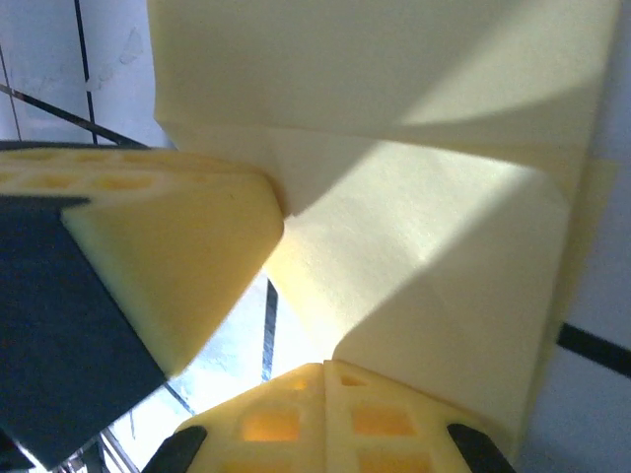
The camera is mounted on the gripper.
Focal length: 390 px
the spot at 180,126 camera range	10.7 cm
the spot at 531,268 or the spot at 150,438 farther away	the spot at 150,438
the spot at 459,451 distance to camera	5.6 cm
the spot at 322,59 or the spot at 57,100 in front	the spot at 322,59
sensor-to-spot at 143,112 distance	11.9 cm
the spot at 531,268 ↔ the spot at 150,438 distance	20.9 cm
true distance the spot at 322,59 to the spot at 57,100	14.4 cm
